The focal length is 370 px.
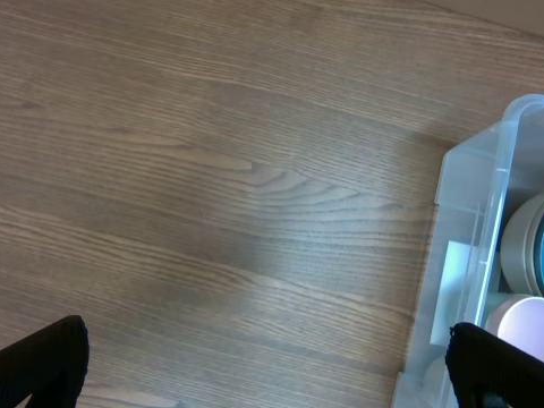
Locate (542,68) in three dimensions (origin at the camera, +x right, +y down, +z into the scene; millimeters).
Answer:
(345, -173, 465)

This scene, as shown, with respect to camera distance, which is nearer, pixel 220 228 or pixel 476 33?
pixel 220 228

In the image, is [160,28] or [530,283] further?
[160,28]

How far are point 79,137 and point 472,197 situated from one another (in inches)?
17.40

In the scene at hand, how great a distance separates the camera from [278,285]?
42.9cm

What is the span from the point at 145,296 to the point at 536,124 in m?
0.439

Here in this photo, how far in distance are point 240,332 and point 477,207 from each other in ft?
0.927

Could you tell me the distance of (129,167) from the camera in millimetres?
426

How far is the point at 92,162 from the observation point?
0.423m

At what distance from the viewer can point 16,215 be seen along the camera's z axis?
0.415 meters

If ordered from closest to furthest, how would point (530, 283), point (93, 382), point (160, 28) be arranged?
point (530, 283) < point (93, 382) < point (160, 28)

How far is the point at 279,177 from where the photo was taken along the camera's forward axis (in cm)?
43.6

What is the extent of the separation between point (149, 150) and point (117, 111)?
0.059m

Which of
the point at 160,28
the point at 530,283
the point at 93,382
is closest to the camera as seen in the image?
the point at 530,283

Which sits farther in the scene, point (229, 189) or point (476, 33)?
point (476, 33)

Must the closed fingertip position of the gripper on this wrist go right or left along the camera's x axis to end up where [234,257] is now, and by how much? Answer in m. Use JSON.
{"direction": "left", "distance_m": 0.043}

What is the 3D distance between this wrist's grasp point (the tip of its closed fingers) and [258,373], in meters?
0.364

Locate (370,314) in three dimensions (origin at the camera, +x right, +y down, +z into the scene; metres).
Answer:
(0.116, 0.131, 0.434)

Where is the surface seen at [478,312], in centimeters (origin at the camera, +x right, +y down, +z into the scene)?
(17.2, 9.0, 30.3)

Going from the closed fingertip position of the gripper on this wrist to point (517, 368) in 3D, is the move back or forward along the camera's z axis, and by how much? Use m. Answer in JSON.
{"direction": "back", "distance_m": 0.025}

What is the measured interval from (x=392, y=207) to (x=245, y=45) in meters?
0.264

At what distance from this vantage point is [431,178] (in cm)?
44.8

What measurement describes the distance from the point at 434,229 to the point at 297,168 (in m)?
0.182

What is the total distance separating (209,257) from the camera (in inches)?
16.74

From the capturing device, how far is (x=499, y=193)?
1.023 feet

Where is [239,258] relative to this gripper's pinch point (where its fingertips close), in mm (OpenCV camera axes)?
(-37, 30, 333)

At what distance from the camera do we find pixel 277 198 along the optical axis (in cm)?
43.4
